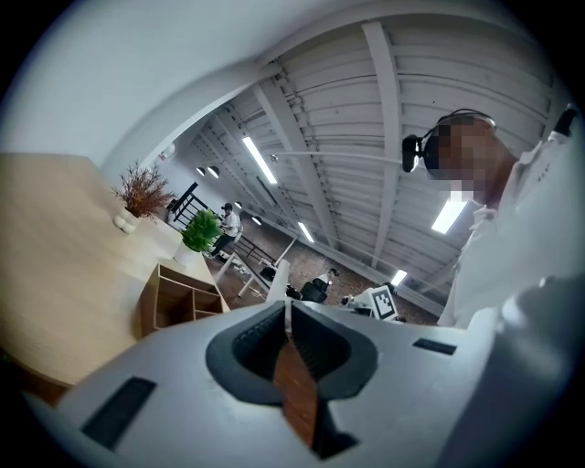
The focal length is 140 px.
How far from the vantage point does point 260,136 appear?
2.77m

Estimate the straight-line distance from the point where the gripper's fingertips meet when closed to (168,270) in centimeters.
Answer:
36.7

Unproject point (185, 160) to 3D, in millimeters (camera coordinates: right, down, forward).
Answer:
(-4099, -2820, 4187)

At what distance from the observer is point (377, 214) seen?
2555 mm

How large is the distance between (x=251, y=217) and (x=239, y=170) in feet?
6.77

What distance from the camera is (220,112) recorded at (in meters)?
2.38

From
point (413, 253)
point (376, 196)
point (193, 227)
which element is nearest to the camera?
point (193, 227)

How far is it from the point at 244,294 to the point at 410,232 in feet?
11.85

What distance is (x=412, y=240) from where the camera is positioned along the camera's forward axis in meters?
2.33

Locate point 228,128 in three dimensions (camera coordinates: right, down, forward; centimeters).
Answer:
(-150.3, -253.8, 269.4)

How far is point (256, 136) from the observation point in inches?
111.37

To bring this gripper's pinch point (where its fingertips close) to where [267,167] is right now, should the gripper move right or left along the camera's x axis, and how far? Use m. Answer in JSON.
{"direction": "left", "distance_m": 0.488}

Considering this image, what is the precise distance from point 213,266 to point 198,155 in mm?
4639

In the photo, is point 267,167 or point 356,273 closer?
point 267,167

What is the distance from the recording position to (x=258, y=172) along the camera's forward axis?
168.57 inches

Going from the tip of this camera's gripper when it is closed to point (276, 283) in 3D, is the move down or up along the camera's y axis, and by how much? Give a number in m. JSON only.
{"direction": "down", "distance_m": 0.036}

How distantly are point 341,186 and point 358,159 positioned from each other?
783 mm

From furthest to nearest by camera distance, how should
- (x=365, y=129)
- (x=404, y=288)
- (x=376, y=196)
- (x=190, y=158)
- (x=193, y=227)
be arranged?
1. (x=190, y=158)
2. (x=404, y=288)
3. (x=376, y=196)
4. (x=365, y=129)
5. (x=193, y=227)

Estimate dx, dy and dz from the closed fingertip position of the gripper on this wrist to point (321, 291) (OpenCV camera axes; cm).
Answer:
(55.2, 103.0, 231.9)

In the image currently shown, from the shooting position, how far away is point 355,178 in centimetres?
221.1

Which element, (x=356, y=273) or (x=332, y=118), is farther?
(x=356, y=273)

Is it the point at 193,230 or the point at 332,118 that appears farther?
the point at 332,118

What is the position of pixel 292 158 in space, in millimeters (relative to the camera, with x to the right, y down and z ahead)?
(14, -1322, 2264)

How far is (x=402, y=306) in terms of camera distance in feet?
10.56

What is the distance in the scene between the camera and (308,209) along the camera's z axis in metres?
4.45

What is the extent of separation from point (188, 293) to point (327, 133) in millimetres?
2395

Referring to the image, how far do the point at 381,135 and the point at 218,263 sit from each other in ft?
13.22
